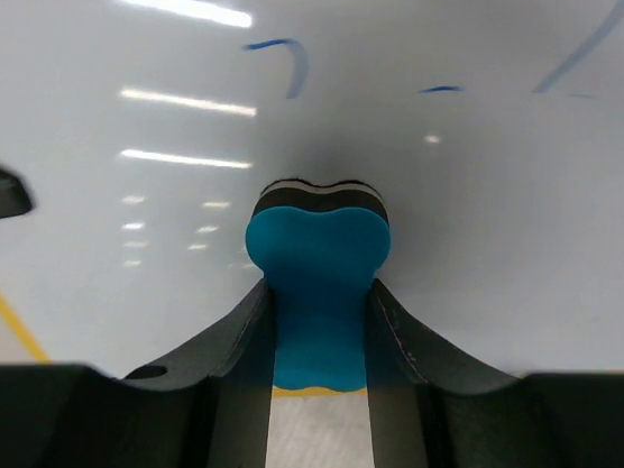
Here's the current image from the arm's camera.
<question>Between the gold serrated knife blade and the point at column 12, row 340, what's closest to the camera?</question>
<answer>Not in view.</answer>
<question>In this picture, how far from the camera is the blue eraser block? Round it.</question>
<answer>14 centimetres.</answer>
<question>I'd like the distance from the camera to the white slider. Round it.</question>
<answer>White slider not visible.</answer>
